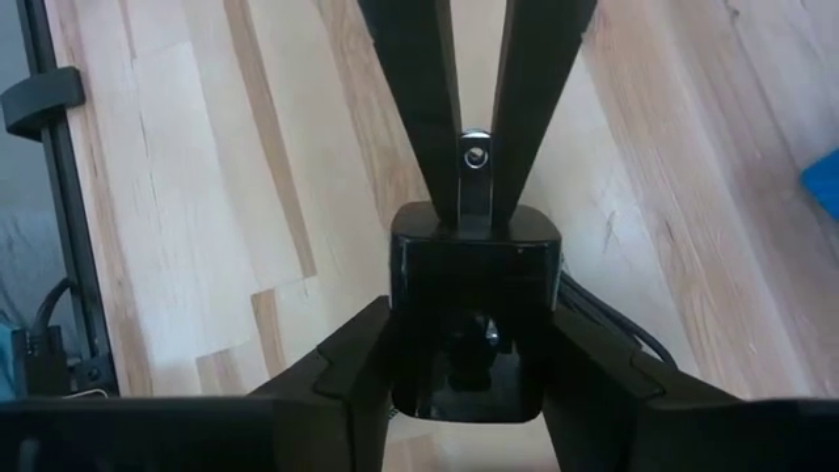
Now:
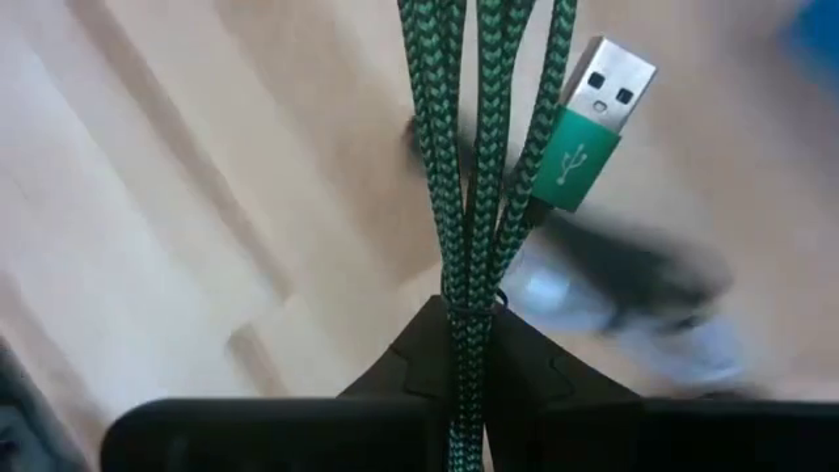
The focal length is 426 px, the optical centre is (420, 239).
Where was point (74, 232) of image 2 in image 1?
[168, 178]
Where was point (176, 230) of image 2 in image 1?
[243, 198]
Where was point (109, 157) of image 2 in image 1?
[213, 130]
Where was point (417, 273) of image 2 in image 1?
hidden
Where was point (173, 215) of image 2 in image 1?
[244, 186]
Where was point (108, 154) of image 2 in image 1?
[214, 127]
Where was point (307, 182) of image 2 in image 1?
[353, 191]
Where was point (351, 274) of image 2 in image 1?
[364, 274]
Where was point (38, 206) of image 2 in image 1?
[151, 151]
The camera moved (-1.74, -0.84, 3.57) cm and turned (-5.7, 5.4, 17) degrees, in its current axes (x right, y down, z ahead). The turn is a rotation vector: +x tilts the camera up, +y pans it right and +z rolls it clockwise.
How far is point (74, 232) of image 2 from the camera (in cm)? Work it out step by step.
Same point in image 1: (168, 178)
Lens distortion: small
Corrected for the turn = (168, 178) rotated by (5.7, -5.4, -17) degrees = (94, 218)
Disparity in x = 94 - 74 = 20 px
Pixels from centre = 94 - 420 = -326 px
Depth = (focal length · move right - pixels from centre · move ahead) / disparity = (426 · (-1.74) - (-326) · 3.57) / 20 = (-741.24 - (-1163.82)) / 20 = 422.58 / 20 = 21.1 cm
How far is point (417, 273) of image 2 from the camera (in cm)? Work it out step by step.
Same point in image 1: hidden, so can't triangulate
Depth by eye ≈ 19.6 cm
